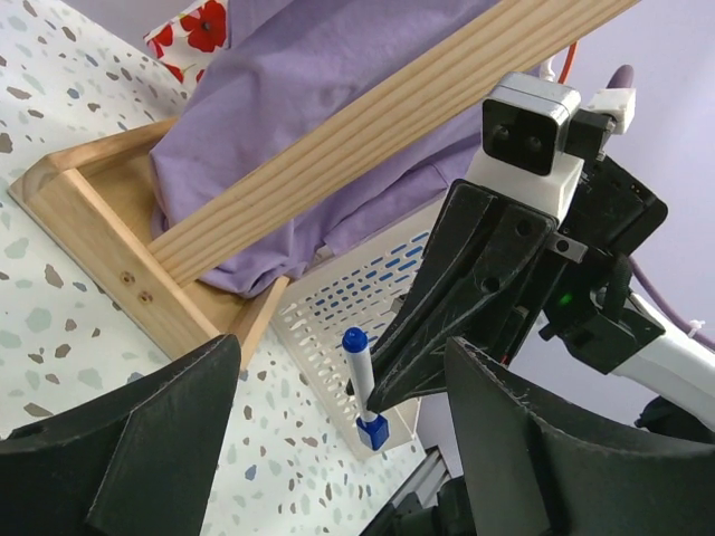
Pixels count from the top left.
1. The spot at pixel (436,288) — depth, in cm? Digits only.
21.7
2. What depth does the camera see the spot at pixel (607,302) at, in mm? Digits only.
302
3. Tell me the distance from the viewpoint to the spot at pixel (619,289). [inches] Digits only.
11.7
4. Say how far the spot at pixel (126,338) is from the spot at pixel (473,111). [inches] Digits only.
17.3
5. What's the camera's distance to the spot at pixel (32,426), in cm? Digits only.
7.4
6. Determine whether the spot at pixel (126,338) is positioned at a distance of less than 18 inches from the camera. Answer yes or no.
yes
